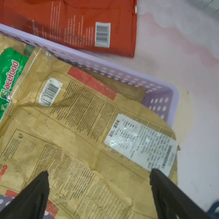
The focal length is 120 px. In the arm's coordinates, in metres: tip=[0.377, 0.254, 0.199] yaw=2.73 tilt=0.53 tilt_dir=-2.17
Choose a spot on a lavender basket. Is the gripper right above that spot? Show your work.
Lavender basket: at (172, 92)
Where the gripper would land: (93, 148)
Offset right in the picture ≈ 0.134 m
Offset up in the picture ≈ 0.080 m
Picture right, in the arm's axes = (cos(yaw), sin(yaw)) = (cos(2.73), sin(2.73)) = (-0.916, 0.400)
Picture up, in the arm's axes = (-sin(yaw), cos(yaw)) = (-0.400, -0.916)
Move = offset right · picture right + offset up · picture up = 0.134 · (-0.916, 0.400) + 0.080 · (-0.400, -0.916) = (-0.155, -0.020) m
New position = tip + move = (0.377, 0.254) + (-0.155, -0.020) = (0.222, 0.234) m
Distance to move = √((-0.155)² + (-0.020)²) = 0.156 m
Lined up (within 0.02 m)? 0.156 ≥ 0.02, so no
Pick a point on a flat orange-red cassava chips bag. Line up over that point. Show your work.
Flat orange-red cassava chips bag: at (69, 22)
Where the gripper would land: (93, 148)
Offset right in the picture ≈ -0.049 m
Offset up in the picture ≈ 0.225 m
Picture right, in the arm's axes = (cos(yaw), sin(yaw)) = (cos(2.73), sin(2.73)) = (-0.916, 0.400)
Picture up, in the arm's axes = (-sin(yaw), cos(yaw)) = (-0.400, -0.916)
Move = offset right · picture right + offset up · picture up = -0.049 · (-0.916, 0.400) + 0.225 · (-0.400, -0.916) = (-0.045, -0.226) m
New position = tip + move = (0.377, 0.254) + (-0.045, -0.226) = (0.332, 0.028) m
Distance to move = √((-0.045)² + (-0.226)²) = 0.230 m
Already lined up (within 0.02 m)? 0.230 ≥ 0.02, so no
